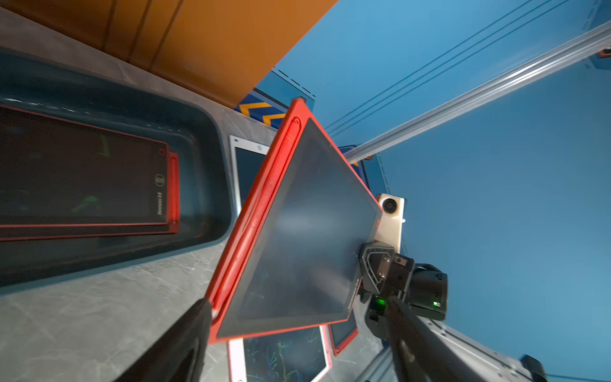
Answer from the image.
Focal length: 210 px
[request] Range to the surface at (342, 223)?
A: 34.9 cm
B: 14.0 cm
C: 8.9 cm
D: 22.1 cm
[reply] D
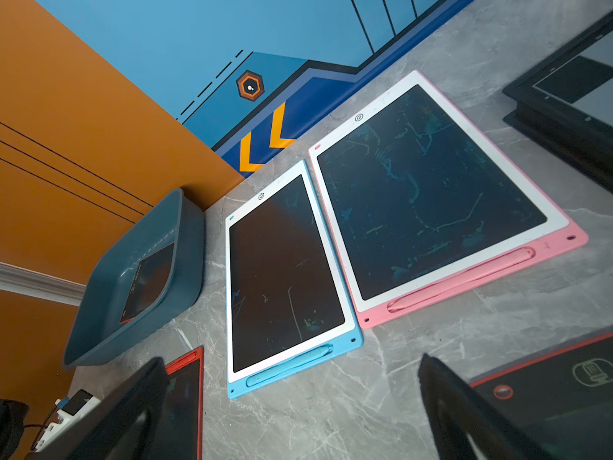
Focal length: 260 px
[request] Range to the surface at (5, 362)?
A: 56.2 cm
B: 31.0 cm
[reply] A
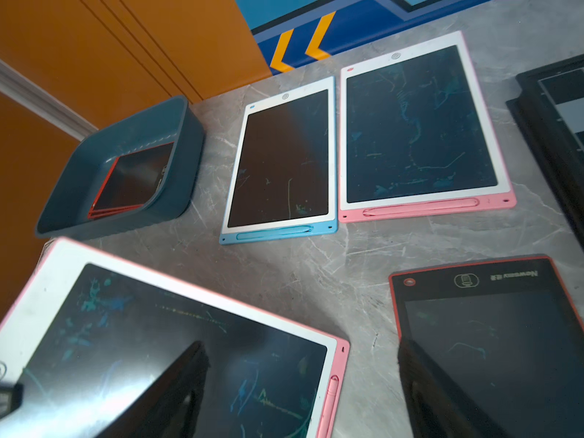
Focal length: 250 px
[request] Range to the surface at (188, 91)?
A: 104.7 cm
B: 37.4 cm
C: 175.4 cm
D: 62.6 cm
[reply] D
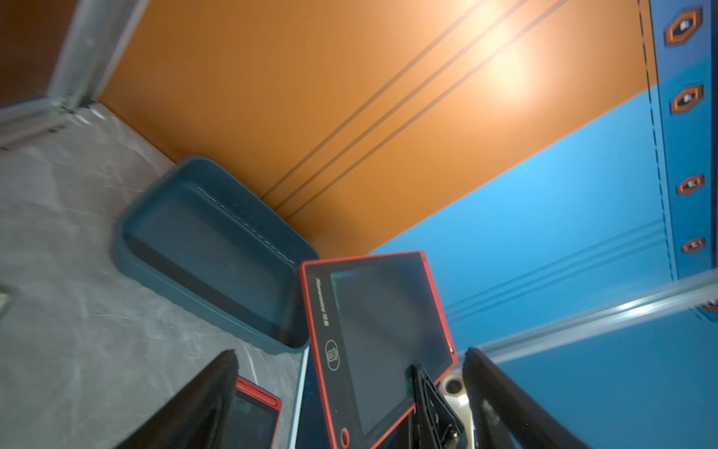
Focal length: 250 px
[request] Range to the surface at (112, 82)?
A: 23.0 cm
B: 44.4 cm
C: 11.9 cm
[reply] B
